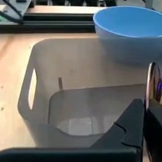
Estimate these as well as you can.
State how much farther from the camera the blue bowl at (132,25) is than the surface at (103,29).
0.08 m
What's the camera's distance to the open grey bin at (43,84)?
0.27 m
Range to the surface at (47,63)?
0.27 m
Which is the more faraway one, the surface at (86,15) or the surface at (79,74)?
The surface at (86,15)
